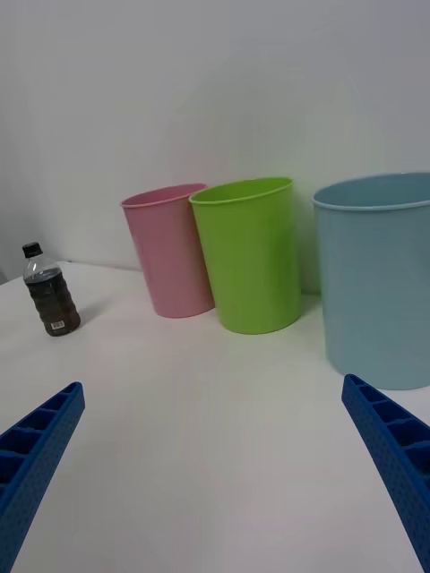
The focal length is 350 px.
Is it the case that the point at (323, 468) lies farther from the camera than the bottle seen at (50, 292)? True or false?
=> false
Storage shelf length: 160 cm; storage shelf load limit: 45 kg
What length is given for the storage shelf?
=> 160 cm
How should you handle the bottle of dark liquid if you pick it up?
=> Grip it gently around the body and keep it upright so it doesn't tip or spill.
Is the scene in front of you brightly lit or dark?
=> Brightly lit
In this image, is the light blue bin seen at (381, 278) over 20 cm away from the camera? True or false?
=> true
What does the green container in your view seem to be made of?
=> It seems to be made of plastic.
Identify whichever of the point at (238, 557) and the point at (45, 344) lies farther from the camera.
=> point at (45, 344)
